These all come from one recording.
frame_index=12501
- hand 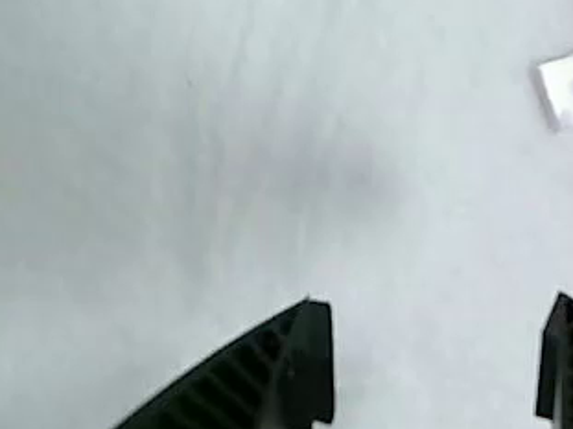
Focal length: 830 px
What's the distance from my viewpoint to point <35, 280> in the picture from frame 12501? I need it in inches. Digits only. 7.2
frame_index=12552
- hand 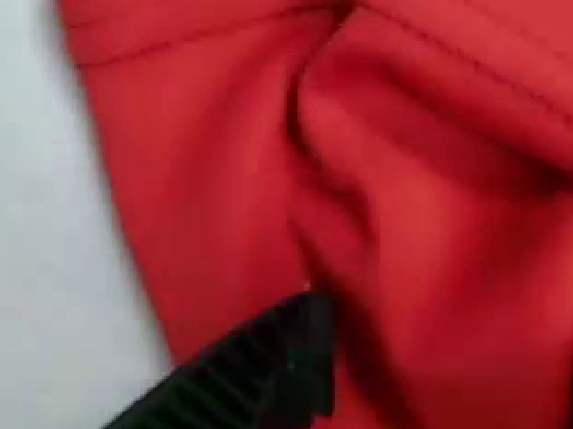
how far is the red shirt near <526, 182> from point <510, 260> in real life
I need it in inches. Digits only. 0.5
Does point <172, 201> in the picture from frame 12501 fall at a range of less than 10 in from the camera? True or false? true
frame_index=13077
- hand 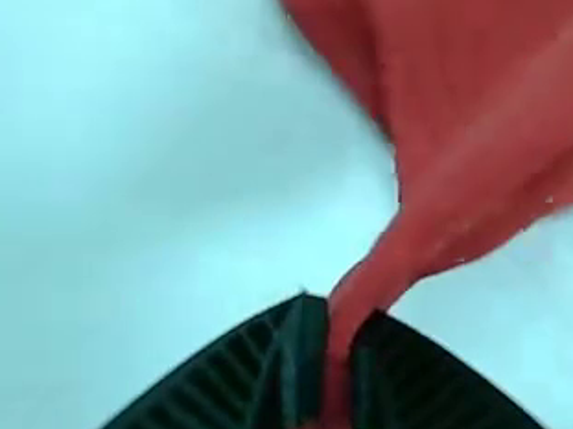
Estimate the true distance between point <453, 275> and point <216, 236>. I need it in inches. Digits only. 2.8
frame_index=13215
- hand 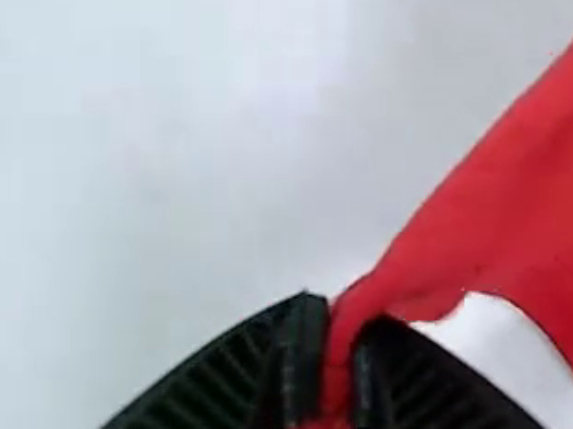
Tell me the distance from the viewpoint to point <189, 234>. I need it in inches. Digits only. 12.4
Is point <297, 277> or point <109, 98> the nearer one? point <297, 277>
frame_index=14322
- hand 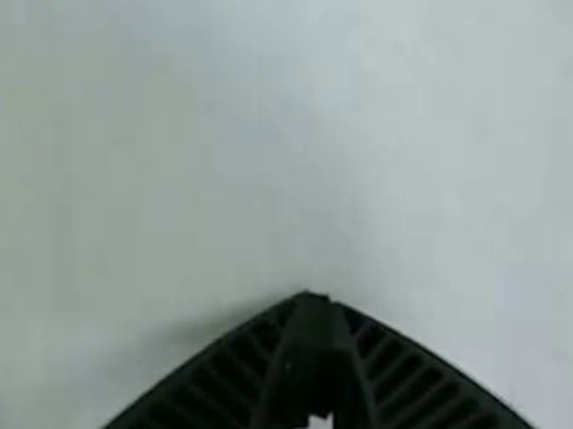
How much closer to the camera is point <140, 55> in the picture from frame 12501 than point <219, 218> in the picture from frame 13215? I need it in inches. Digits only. 4.9
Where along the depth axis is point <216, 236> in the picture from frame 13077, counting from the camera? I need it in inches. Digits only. 10.0
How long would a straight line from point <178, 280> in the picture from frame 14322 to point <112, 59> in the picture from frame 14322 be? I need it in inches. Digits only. 1.3
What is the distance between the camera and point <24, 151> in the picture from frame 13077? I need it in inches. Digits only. 10.1
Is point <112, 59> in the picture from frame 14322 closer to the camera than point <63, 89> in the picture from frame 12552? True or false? true
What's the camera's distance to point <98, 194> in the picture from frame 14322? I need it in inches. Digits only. 5.0
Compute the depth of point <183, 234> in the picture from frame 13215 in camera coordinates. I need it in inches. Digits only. 12.4
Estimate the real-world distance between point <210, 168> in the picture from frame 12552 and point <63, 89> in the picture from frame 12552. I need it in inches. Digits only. 1.2
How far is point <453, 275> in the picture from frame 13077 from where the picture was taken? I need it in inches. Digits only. 9.4
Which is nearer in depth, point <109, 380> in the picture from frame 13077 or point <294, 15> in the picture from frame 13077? point <294, 15> in the picture from frame 13077
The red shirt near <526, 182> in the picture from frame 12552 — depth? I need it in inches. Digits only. 5.0
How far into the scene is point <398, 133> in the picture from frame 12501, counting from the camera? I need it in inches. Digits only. 6.9
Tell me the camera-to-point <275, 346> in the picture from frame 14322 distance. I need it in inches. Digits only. 4.6
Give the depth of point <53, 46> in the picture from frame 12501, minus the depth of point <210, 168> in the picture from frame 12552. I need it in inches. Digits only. 1.9
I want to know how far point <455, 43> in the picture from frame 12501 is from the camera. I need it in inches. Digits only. 6.9
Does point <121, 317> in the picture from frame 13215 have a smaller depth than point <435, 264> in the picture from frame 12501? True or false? false
